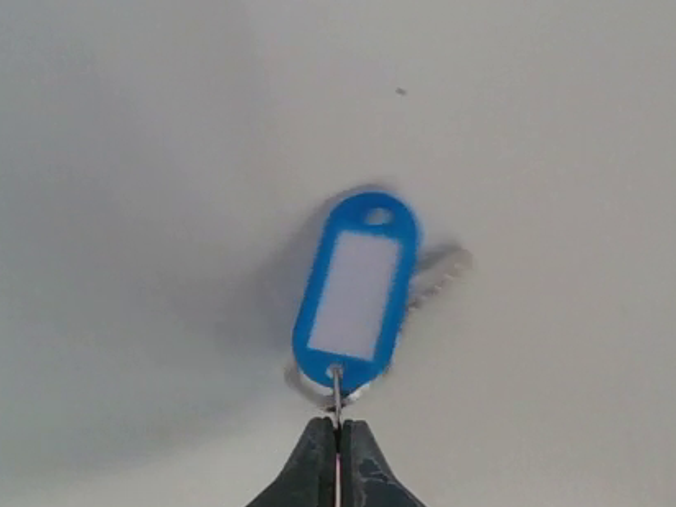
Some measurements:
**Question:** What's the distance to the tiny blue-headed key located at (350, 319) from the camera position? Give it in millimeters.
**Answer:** 161

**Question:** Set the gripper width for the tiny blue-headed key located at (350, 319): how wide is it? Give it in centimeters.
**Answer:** 2.3

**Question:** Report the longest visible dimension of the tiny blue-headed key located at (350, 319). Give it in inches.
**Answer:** 1.8

